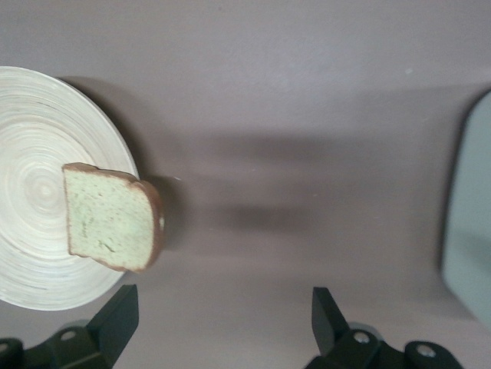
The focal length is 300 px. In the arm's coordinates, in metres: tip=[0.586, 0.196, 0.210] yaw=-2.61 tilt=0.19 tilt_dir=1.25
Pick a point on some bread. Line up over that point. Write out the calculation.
Bread: at (115, 211)
Going straight down, the gripper lands at: (261, 193)
Offset right in the picture ≈ -0.169 m
Offset up in the picture ≈ -0.015 m
Picture right, in the arm's axes = (cos(yaw), sin(yaw)) = (cos(-2.61), sin(-2.61)) = (-0.862, -0.507)
Picture up, in the arm's axes = (-sin(yaw), cos(yaw)) = (0.507, -0.862)
Move = offset right × picture right + offset up × picture up = -0.169 × (-0.862, -0.507) + (-0.015) × (0.507, -0.862) = (0.138, 0.099) m
Goal = tip + move = (0.586, 0.196) + (0.138, 0.099) = (0.724, 0.295) m
Length of the move = √(0.138² + 0.099²) = 0.170 m
Lined up already (within 0.02 m)? 0.170 ≥ 0.02, so no
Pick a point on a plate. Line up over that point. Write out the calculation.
Plate: at (54, 127)
Going straight down, the gripper lands at: (261, 193)
Offset right in the picture ≈ -0.261 m
Offset up in the picture ≈ 0.083 m
Picture right, in the arm's axes = (cos(yaw), sin(yaw)) = (cos(-2.61), sin(-2.61)) = (-0.862, -0.507)
Picture up, in the arm's axes = (-sin(yaw), cos(yaw)) = (0.507, -0.862)
Move = offset right × picture right + offset up × picture up = -0.261 × (-0.862, -0.507) + 0.083 × (0.507, -0.862) = (0.267, 0.061) m
Goal = tip + move = (0.586, 0.196) + (0.267, 0.061) = (0.853, 0.257) m
Length of the move = √(0.267² + 0.061²) = 0.274 m
Lined up already (within 0.02 m)? 0.274 ≥ 0.02, so no
